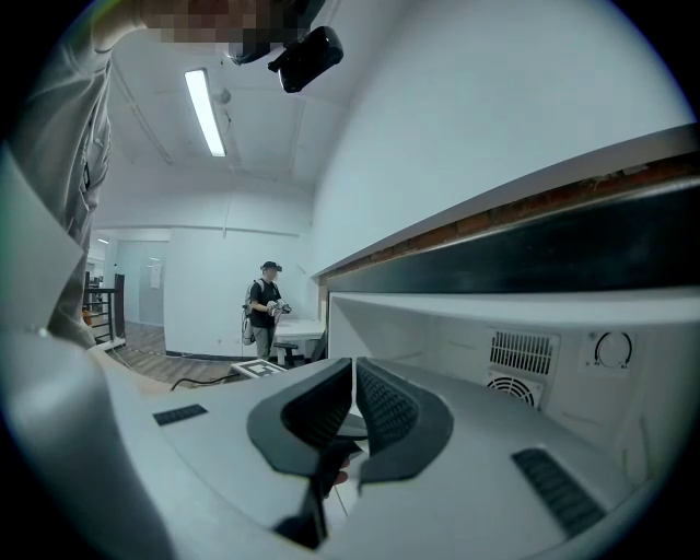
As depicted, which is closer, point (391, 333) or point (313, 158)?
point (391, 333)

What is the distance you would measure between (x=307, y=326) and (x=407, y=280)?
82.06 inches

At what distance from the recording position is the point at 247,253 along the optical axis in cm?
237.9

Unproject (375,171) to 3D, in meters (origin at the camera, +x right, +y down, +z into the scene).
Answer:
(0.110, -0.530, 0.729)

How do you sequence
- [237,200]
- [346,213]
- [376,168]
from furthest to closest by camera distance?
[237,200]
[346,213]
[376,168]

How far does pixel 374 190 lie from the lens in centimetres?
73.6

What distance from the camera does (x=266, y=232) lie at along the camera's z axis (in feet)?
8.203

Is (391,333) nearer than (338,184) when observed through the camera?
Yes

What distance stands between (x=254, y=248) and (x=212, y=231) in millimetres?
785

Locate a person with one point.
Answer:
[263, 308]

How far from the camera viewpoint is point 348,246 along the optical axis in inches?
40.86

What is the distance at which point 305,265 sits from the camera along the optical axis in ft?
8.941

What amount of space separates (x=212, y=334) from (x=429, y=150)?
3.230 meters

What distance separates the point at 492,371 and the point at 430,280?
0.239 metres

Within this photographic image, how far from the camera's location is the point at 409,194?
506 millimetres

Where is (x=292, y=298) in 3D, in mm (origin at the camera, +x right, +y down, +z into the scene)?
(-996, 320, 2608)

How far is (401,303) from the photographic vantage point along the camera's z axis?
0.292 feet

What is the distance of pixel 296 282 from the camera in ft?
8.701
